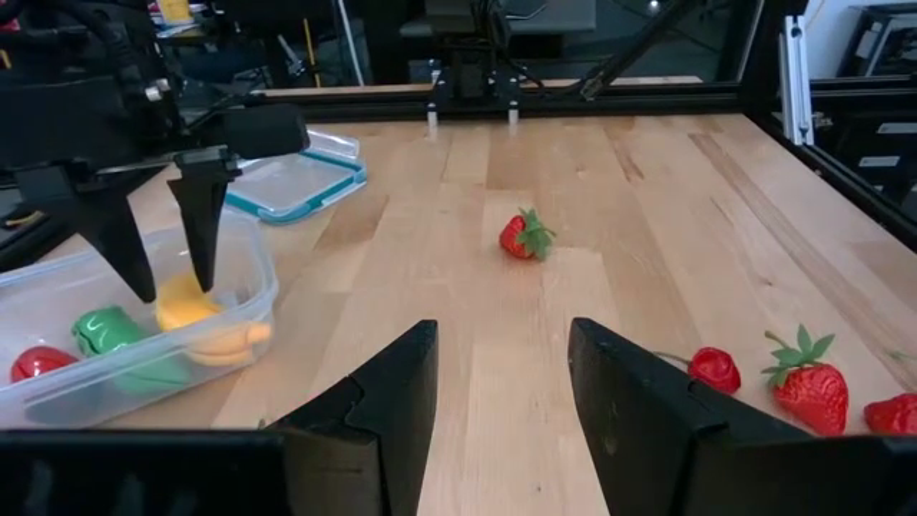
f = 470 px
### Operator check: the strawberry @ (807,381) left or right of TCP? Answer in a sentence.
For the strawberry @ (807,381), it's right.

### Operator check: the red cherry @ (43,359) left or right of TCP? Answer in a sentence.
For the red cherry @ (43,359), it's left.

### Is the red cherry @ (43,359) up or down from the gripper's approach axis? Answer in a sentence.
In gripper coordinates, the vertical direction toward the red cherry @ (43,359) is down.

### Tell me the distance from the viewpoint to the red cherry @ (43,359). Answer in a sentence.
I'd say 25.8 cm.

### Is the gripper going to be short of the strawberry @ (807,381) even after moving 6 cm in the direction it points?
Yes

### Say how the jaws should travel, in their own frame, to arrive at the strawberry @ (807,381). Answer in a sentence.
Move the gripper 15.9 cm right, 7.7 cm down and 9.7 cm forward.

